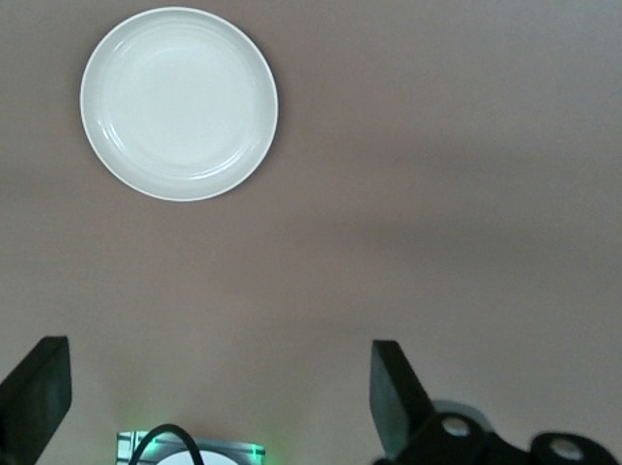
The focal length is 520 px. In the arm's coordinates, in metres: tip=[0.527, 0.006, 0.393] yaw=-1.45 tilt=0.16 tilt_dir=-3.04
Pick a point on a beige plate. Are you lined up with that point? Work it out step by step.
Beige plate: at (178, 102)
Going straight down, the gripper lands at: (246, 119)
Gap right in the picture ≈ -0.070 m
Gap up in the picture ≈ 0.018 m
Picture right, in the arm's axes = (cos(yaw), sin(yaw)) = (cos(-1.45), sin(-1.45)) = (0.121, -0.993)
Picture up, in the arm's axes = (-sin(yaw), cos(yaw)) = (0.993, 0.121)
Move = gap right · picture right + gap up · picture up = -0.070 · (0.121, -0.993) + 0.018 · (0.993, 0.121) = (0.009, 0.072) m
New position = tip + move = (0.527, 0.006) + (0.009, 0.072) = (0.536, 0.078) m
Distance to move = √(0.009² + 0.072²) = 0.073 m
Lined up (within 0.02 m)? 0.073 ≥ 0.02, so no
